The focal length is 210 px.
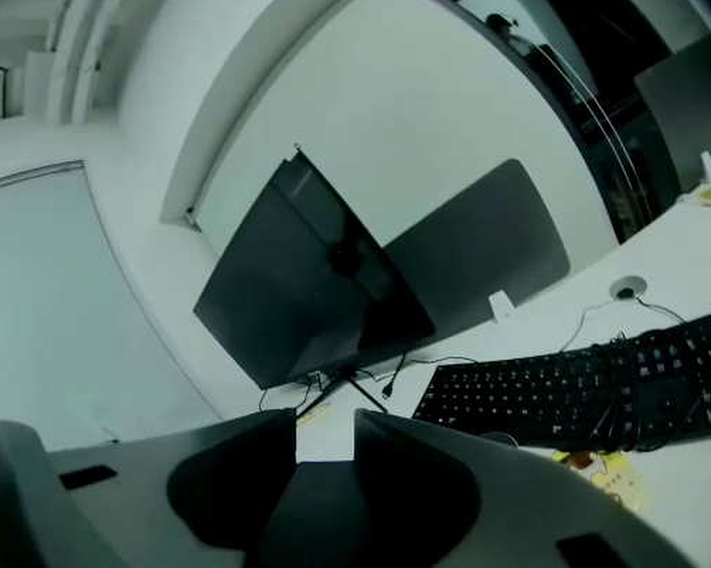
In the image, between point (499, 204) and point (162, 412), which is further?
point (162, 412)

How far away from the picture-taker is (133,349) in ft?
1.583

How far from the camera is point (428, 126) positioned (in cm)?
49.9

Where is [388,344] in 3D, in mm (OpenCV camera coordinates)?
(63, 112, 387)

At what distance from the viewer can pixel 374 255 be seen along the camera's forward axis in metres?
0.330

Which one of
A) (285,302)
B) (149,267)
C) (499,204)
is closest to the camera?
(499,204)

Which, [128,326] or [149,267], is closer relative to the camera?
[128,326]

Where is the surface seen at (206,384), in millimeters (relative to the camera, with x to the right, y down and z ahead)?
(-552, 370, 623)

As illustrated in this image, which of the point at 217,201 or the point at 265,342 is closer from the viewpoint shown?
the point at 265,342

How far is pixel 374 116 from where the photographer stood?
530 millimetres

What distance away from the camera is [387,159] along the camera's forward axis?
1.862 ft

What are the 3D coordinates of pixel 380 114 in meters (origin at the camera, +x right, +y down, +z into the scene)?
(0.080, -0.471, 0.523)

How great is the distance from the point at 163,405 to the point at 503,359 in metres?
0.940

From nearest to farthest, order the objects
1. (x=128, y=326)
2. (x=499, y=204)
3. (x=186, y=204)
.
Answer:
(x=499, y=204), (x=128, y=326), (x=186, y=204)

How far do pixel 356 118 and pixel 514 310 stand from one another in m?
0.629

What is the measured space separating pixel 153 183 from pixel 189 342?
0.806 meters

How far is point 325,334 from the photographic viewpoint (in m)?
0.431

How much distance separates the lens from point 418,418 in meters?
0.291

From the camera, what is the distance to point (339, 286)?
373 millimetres

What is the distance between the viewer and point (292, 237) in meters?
0.358

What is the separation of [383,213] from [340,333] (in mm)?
391

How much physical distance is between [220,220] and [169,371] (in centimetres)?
68.3

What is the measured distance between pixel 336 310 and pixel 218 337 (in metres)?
0.466
